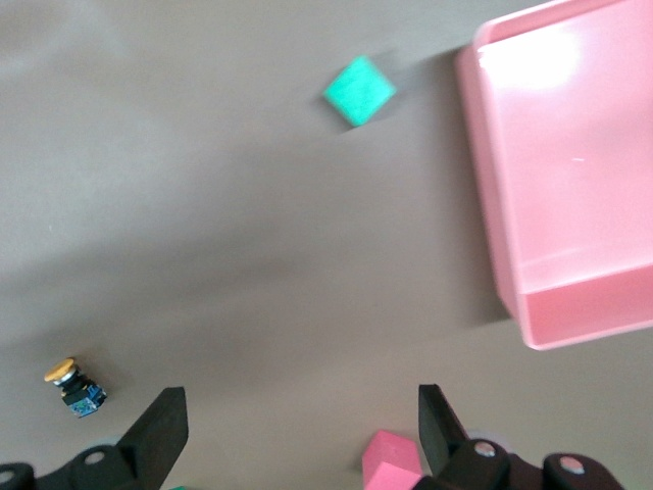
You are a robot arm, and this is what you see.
**Question:** Looking at the picture, what's the actual width of the green cube seen at (361, 91)? Roughly is fine. Say it as you would aloud.
**Answer:** five centimetres

**Question:** dist the pink tray seen at (556, 74) to the green cube seen at (361, 91)? Roughly is fine. Say it as you would aloud.
**Answer:** twenty-one centimetres

**Question:** Find the distance between the green cube seen at (361, 91) and the camera. Roughly is fine. Say it as you would aloud.
**Answer:** thirty-eight centimetres

